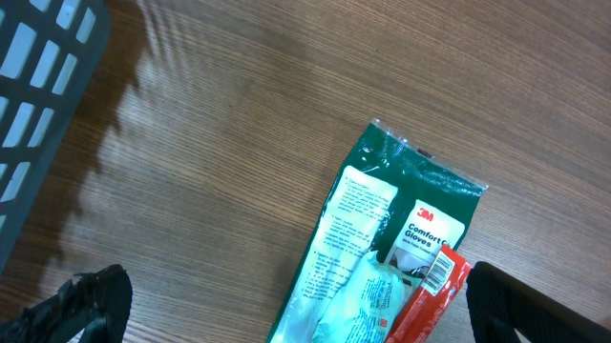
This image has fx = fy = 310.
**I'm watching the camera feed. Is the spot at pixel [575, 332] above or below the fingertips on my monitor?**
below

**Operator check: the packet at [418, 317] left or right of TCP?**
right

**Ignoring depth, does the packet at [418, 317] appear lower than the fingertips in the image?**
yes

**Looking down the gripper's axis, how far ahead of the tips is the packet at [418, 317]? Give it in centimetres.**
9 cm

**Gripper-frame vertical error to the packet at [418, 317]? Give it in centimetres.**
down by 13 cm

